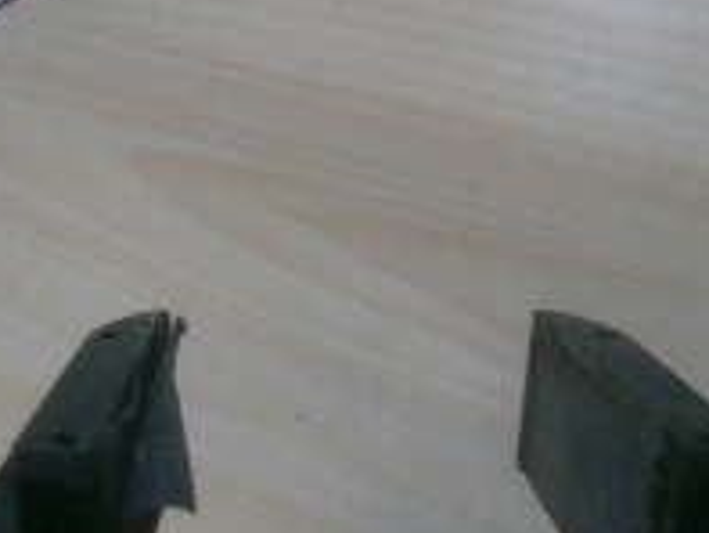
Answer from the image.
**Question:** Tell me the distance from the viewpoint to point (x=509, y=81). (Unit: inches)
**Answer:** 8.1 inches or so.

**Question:** Quick check: how far is point (x=581, y=390) from point (x=282, y=419), in inches?
**Answer:** Best guess: 3.5 inches.

**Question:** Need the farther of point (x=282, y=419) and point (x=581, y=390) from the camera.
**Answer:** Point (x=282, y=419) lies farther out.

**Question:** between point (x=516, y=473) and point (x=192, y=315) which is further from camera
**Answer:** I'd go with point (x=192, y=315).

**Question:** Quick one: depth of point (x=570, y=293), in inches?
**Answer:** Approximately 6.8 inches.

**Question:** Find the distance between point (x=595, y=171) and the camera. (Unit: inches)
**Answer:** Roughly 7.4 inches.

**Question:** How much distance lies between point (x=570, y=293) and point (x=516, y=473), point to point, in inches?
**Answer:** Close to 1.6 inches.

